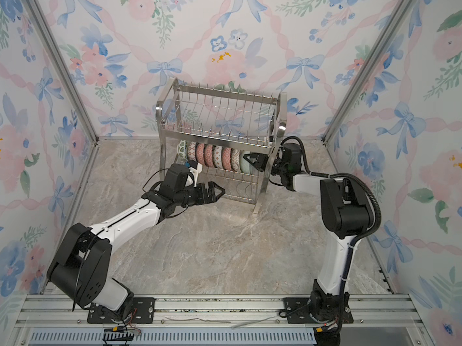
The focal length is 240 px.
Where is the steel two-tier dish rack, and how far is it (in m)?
(232, 135), 1.270 m
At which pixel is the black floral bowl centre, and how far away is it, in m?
(200, 148), 1.023 m
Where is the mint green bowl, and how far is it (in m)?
(246, 167), 0.991 m
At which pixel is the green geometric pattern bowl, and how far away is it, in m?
(217, 149), 1.017 m
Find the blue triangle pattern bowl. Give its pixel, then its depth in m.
(191, 146), 1.027 m
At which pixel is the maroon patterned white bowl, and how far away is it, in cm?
(235, 153), 100.6 cm
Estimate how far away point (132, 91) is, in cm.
106.6
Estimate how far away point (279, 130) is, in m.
0.717
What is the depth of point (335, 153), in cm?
122.1
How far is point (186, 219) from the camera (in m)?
0.956
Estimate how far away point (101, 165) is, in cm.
112.7
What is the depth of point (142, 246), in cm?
88.3
